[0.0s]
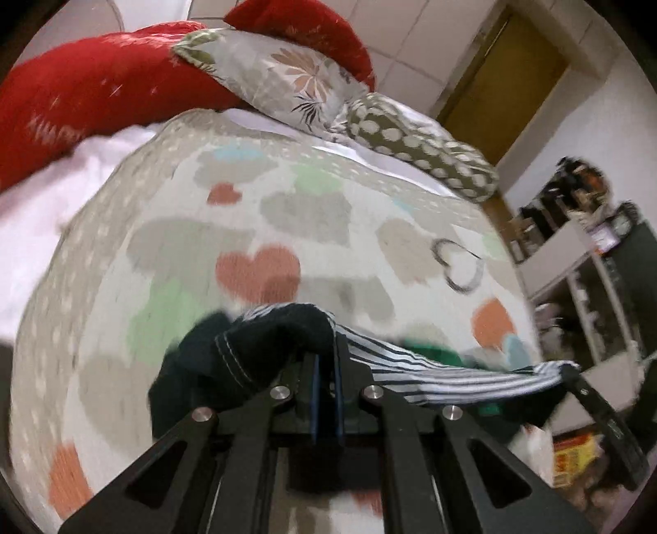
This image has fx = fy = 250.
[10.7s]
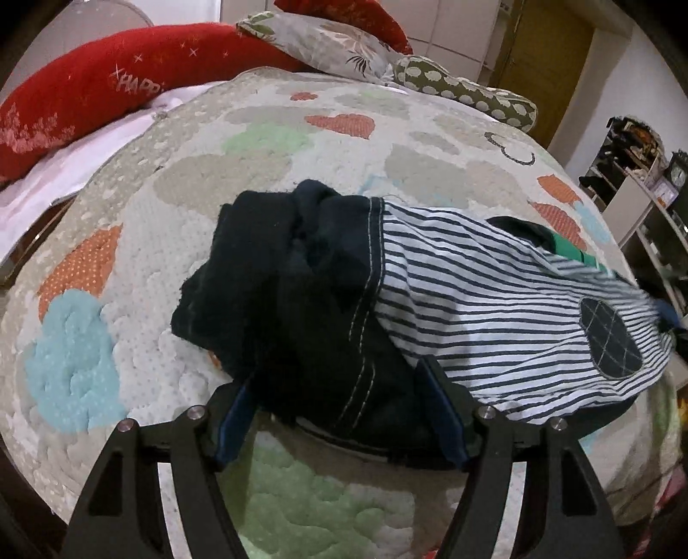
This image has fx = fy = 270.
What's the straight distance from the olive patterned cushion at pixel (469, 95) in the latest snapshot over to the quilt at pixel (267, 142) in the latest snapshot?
roughly 0.597 m

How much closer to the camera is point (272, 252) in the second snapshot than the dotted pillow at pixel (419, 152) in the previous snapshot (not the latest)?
0.411 m

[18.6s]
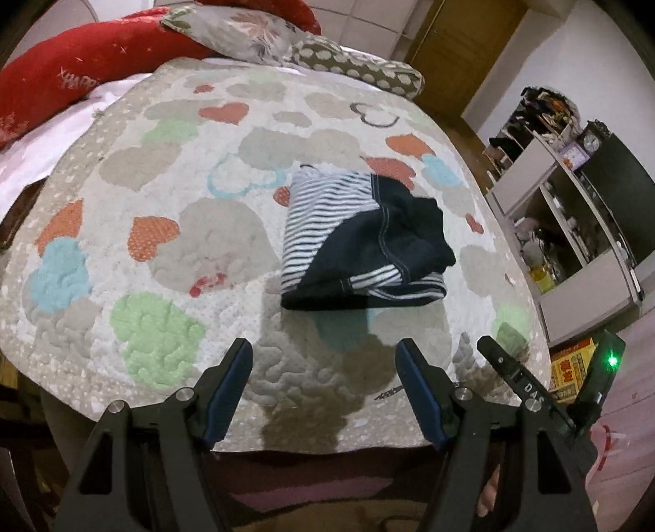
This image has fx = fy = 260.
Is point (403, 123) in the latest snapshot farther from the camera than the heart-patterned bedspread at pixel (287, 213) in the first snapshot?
yes

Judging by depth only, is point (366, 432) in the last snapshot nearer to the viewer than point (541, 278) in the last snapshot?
yes

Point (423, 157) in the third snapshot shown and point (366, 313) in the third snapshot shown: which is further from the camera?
point (423, 157) in the third snapshot shown

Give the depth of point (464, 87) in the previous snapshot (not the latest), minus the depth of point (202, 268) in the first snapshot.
0.239 m

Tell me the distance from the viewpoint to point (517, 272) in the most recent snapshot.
roughly 0.374 m

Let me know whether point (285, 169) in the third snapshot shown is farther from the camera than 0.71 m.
no

